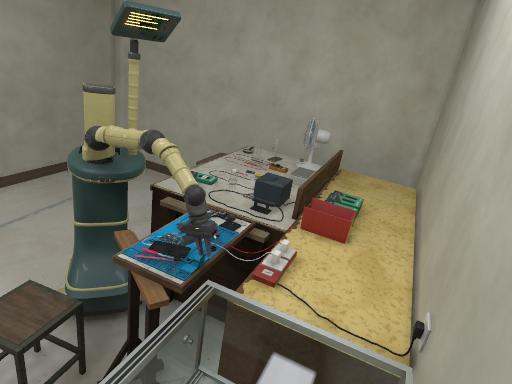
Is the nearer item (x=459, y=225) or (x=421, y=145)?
(x=459, y=225)

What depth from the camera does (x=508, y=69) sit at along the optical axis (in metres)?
1.02

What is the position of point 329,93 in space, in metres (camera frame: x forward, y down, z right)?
(3.101, -0.881, 0.657)

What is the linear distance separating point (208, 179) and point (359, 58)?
1.74 meters

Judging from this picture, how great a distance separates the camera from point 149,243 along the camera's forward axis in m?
1.44

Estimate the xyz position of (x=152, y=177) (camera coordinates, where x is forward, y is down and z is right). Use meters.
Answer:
(3.987, -0.167, -1.190)

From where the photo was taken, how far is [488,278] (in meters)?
0.66

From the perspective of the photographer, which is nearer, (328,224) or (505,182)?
(505,182)

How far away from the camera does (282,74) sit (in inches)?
126.98

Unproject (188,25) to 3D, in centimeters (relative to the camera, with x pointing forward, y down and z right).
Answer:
(347.3, -166.7, -67.6)

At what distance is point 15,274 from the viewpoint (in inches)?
86.08

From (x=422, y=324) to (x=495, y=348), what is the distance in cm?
49.7

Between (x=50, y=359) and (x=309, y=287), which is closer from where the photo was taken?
(x=309, y=287)

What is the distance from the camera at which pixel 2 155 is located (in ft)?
10.31

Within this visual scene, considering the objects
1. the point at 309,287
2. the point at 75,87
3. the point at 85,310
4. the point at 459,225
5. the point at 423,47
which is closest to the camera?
the point at 459,225

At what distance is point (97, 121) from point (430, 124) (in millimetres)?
2495

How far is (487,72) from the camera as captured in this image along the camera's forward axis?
4.384ft

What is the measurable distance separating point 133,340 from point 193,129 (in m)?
2.63

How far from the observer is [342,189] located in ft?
7.83

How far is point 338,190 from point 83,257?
1604 mm

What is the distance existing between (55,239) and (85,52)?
2.09 m

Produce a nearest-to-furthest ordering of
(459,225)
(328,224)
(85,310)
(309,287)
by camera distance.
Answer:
(459,225), (309,287), (328,224), (85,310)

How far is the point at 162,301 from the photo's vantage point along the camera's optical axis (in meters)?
1.18
